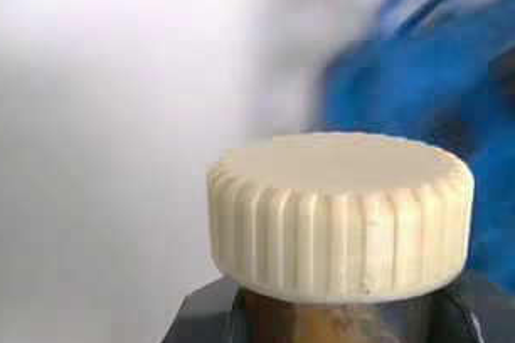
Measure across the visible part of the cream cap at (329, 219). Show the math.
Physical size: about 3.1 cm
Opposite edges: (209, 219), (470, 219)
Size in pixels = 470 - 209 = 261 px
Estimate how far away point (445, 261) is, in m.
0.076
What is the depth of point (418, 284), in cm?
7.4
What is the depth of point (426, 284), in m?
0.075
